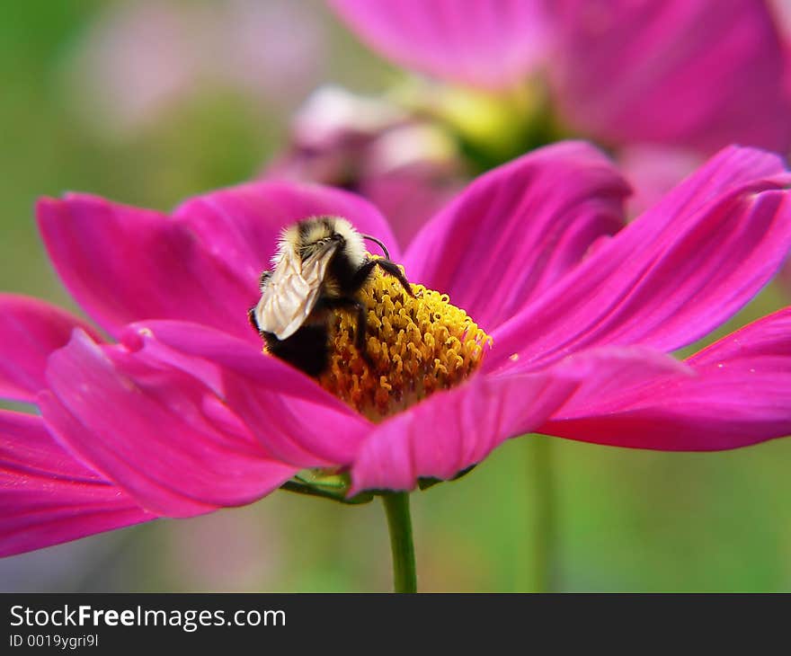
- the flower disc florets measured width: 1.5cm
